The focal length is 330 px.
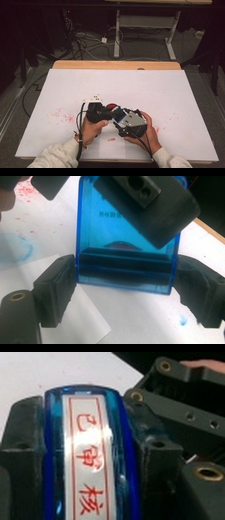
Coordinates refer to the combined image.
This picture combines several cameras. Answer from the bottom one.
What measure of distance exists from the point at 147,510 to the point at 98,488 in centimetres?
1.4

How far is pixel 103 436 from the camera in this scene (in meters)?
0.093

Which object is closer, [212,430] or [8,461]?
[8,461]

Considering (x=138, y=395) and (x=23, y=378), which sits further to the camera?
(x=23, y=378)

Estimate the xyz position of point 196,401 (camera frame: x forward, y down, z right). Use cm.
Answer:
(15.5, -1.5, 3.6)

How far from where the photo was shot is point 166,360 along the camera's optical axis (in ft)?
0.501

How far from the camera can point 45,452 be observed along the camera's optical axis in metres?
0.088

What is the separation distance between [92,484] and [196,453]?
7.2cm

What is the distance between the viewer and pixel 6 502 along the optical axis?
66mm

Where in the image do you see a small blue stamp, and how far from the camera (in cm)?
(89, 493), 8.7 cm

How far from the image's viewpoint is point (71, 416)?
0.097 metres

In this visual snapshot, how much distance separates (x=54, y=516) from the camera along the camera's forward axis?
8.5cm

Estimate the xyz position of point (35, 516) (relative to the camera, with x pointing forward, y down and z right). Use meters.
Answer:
(0.084, 0.021, -0.020)

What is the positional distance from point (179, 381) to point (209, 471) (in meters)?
0.074

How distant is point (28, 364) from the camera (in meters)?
0.333

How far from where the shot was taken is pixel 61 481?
0.087m

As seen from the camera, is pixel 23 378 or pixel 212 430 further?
pixel 23 378

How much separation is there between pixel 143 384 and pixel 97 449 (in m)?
0.071
